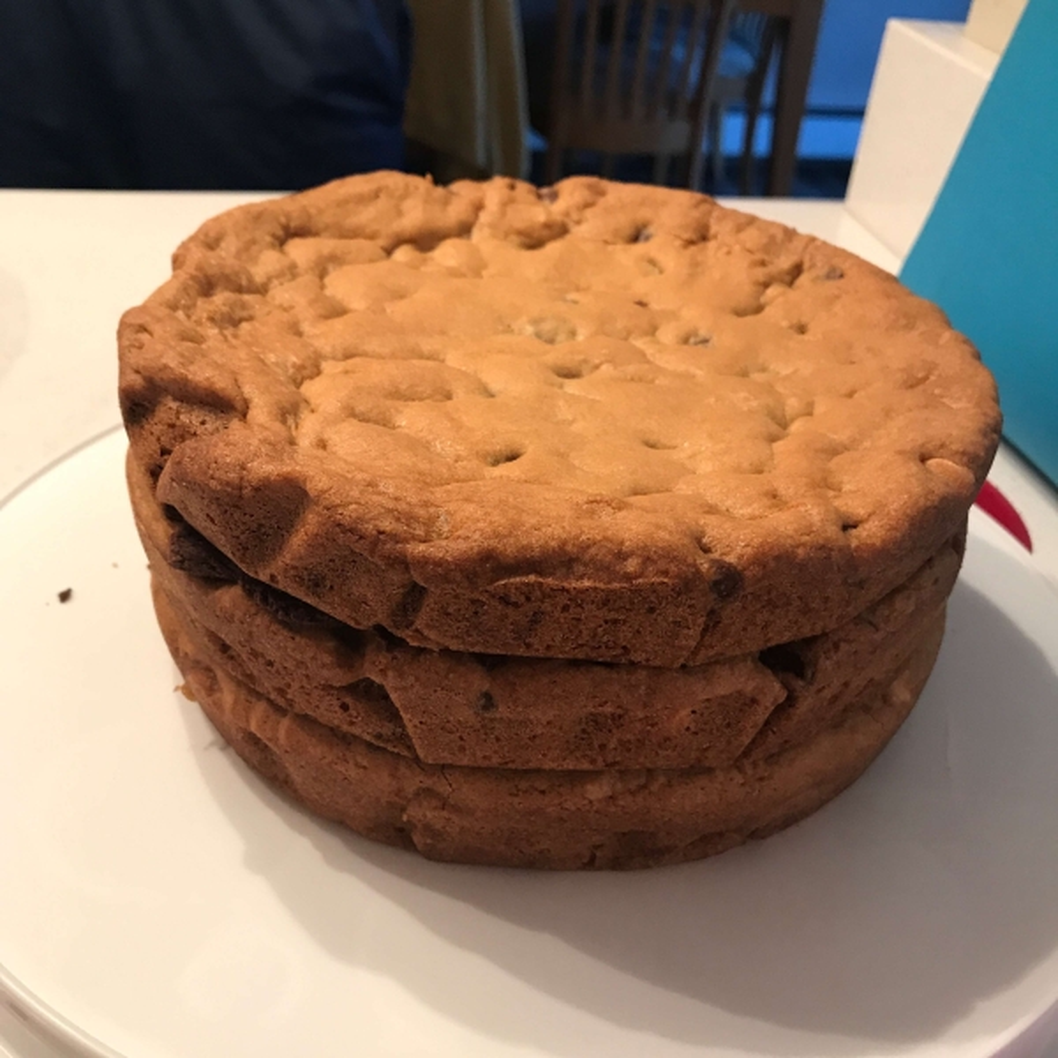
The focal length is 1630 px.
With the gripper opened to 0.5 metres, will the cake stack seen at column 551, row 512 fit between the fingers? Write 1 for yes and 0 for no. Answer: 1
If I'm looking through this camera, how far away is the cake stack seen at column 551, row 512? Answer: 14.7 inches.
